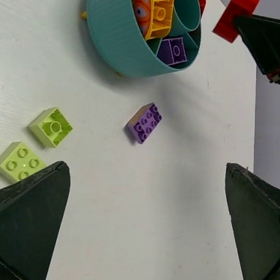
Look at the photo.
Question: What distance along the pointing axis separates the jaws from the purple brick @ [171, 51]?
Answer: 23cm.

Question: Would lining up on the purple brick @ [171, 51] mean heading right?
Answer: Yes.

Question: what's the side-to-side gap from the fingers to the round teal bowl @ [110, 20]
Answer: Left: 5cm.

Question: What is the distance that the fingertips are from the purple lego @ [146, 122]?
Answer: 29cm.

Question: The round teal bowl @ [110, 20]: still ahead of the fingertips after they advance 43cm in the direction they face?
Answer: No.

